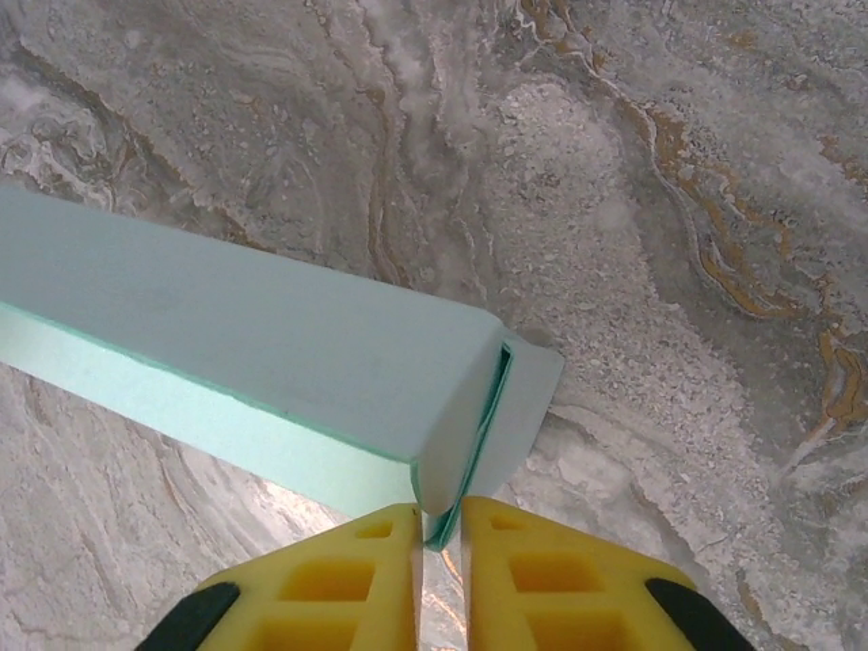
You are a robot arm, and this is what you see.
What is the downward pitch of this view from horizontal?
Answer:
Roughly 71°.
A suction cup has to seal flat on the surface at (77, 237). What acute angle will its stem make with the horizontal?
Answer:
Roughly 54°.
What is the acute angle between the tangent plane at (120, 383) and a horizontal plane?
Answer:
Roughly 43°.
